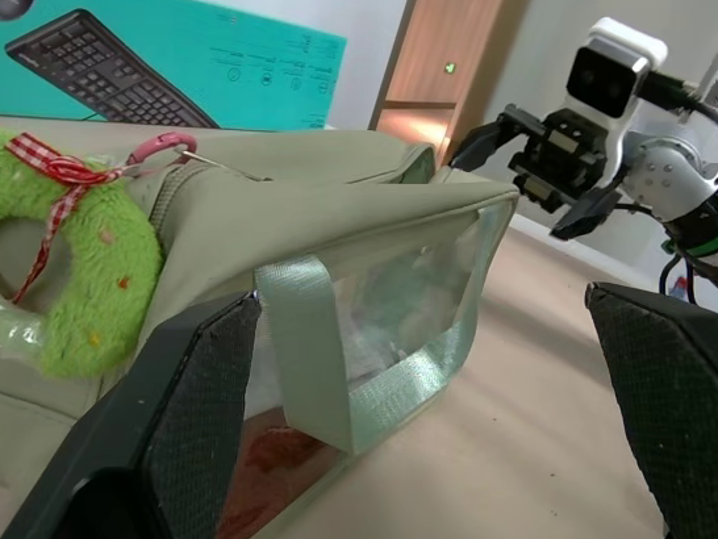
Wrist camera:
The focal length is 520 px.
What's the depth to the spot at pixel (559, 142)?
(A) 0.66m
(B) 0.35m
B

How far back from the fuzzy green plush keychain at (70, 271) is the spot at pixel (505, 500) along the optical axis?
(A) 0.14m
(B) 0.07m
A

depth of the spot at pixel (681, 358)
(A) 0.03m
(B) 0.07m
B

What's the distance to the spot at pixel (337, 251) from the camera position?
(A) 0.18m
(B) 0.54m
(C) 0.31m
A

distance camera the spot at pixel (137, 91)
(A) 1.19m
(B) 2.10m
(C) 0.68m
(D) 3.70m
C

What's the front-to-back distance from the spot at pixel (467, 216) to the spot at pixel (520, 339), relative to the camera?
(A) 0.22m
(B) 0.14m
A

